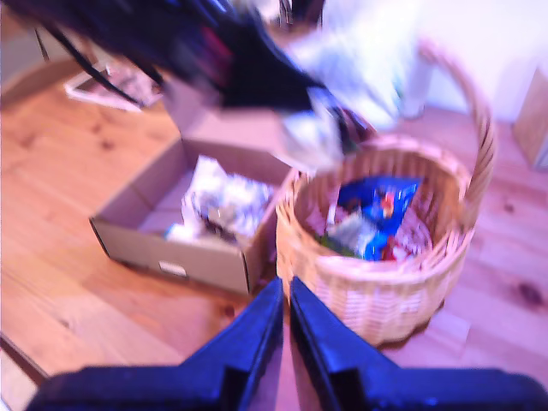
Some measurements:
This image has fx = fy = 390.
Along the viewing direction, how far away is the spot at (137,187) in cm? Approx. 52.0 cm.
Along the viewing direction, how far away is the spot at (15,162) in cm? Approx. 67.5 cm.
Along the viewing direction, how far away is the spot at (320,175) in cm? Approx. 43.8 cm.
